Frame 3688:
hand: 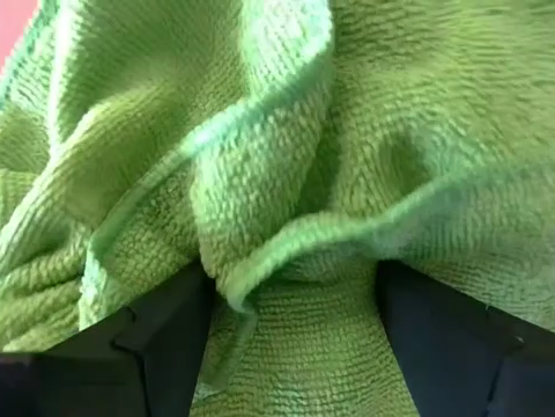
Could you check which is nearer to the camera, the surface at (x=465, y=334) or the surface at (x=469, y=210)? The surface at (x=465, y=334).
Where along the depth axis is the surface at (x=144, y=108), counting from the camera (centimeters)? 8.7 centimeters.
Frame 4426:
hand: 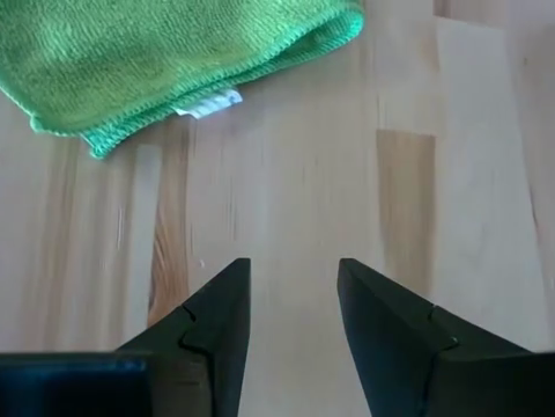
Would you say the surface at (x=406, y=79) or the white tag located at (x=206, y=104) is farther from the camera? The surface at (x=406, y=79).
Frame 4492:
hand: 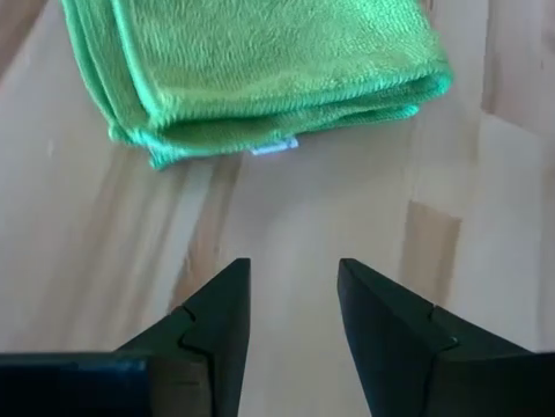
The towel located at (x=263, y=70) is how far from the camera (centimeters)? 15.2 centimeters.
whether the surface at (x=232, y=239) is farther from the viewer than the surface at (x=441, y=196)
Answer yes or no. No.
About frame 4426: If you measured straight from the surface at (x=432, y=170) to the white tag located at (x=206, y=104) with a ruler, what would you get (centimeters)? 10.7 centimeters.
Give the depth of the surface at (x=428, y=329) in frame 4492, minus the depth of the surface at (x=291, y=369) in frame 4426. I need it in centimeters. -7.4 centimeters.
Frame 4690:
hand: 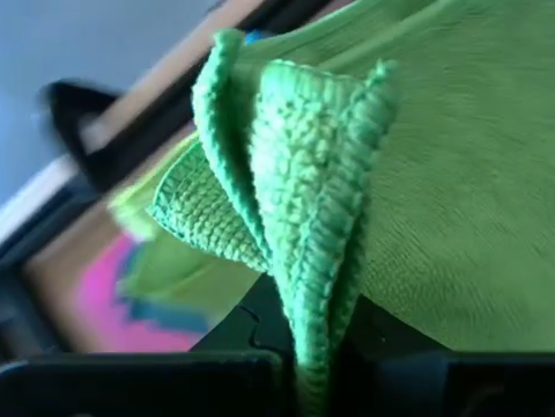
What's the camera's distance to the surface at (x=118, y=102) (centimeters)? 24.9 centimeters.
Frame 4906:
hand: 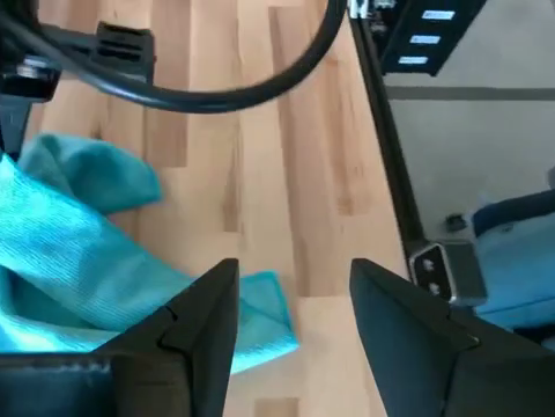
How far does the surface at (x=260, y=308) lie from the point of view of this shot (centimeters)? 28.7 centimeters.
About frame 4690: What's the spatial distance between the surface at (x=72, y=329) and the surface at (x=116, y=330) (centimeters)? 3.9 centimeters.
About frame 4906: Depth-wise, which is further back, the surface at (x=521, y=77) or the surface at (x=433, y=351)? The surface at (x=521, y=77).
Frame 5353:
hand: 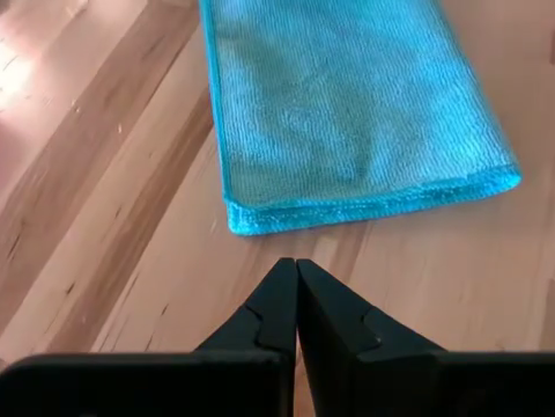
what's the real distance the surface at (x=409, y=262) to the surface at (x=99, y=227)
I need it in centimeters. 15.8 centimeters.
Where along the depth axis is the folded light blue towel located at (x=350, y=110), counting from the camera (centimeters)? 20.6 centimeters.
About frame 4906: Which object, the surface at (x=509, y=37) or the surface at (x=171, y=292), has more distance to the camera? The surface at (x=509, y=37).
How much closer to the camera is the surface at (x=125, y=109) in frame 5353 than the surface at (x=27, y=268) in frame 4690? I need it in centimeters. 5.2 centimeters.
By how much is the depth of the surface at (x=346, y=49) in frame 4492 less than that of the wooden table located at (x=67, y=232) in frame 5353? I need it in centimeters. 3.2 centimeters.
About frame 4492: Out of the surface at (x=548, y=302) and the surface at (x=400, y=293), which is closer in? The surface at (x=400, y=293).
